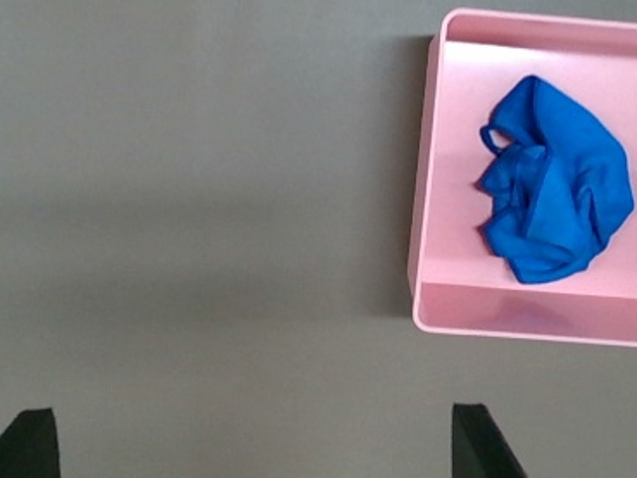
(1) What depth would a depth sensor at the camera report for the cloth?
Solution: 21.5 inches
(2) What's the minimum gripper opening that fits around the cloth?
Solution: 5.7 inches
